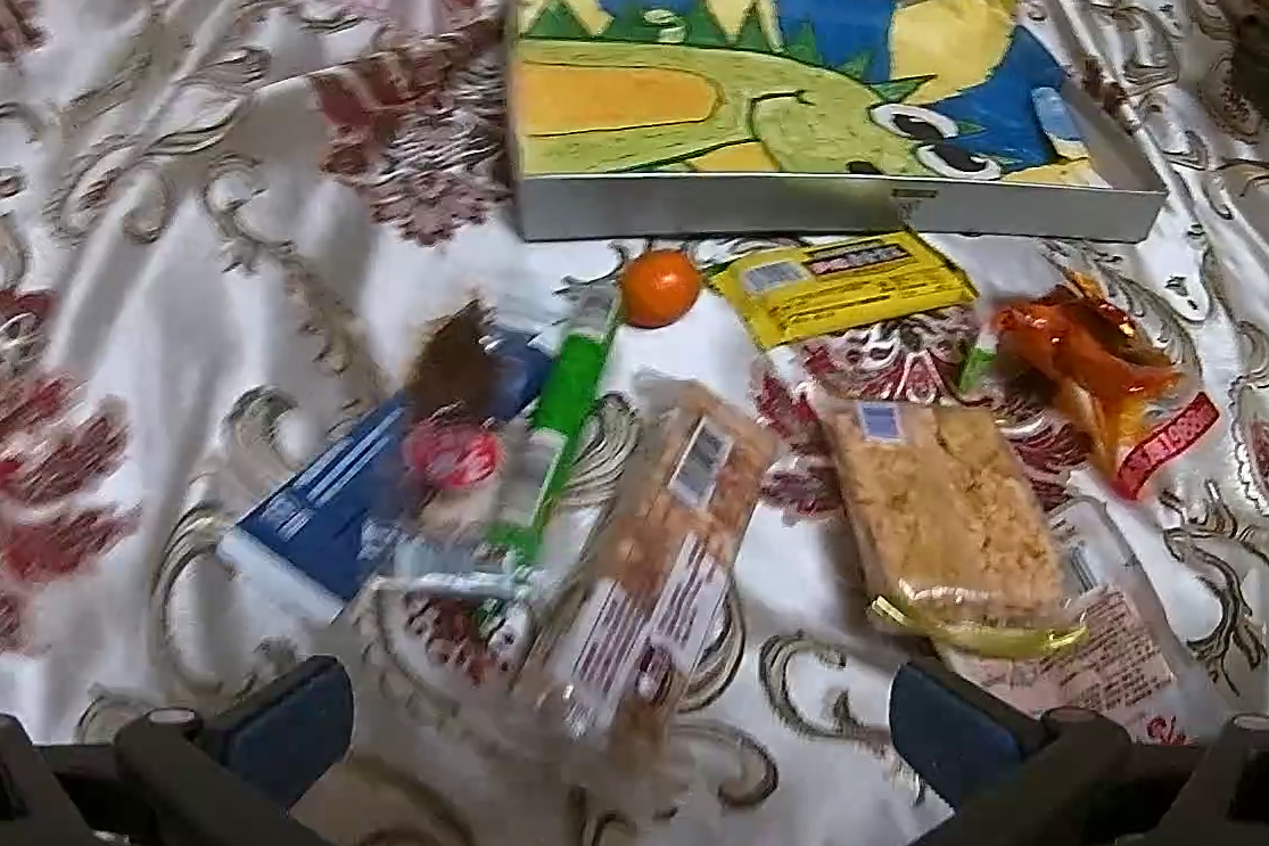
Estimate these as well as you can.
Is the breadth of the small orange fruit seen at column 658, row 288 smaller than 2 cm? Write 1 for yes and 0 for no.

0

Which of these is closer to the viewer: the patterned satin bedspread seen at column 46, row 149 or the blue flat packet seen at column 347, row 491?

the blue flat packet

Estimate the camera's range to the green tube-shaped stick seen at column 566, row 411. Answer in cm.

about 28.9 cm

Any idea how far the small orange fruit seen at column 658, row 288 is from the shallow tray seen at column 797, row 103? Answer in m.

about 0.218 m

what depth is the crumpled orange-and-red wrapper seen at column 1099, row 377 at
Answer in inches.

about 11.9 in

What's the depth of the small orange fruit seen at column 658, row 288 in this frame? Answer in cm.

about 32.5 cm

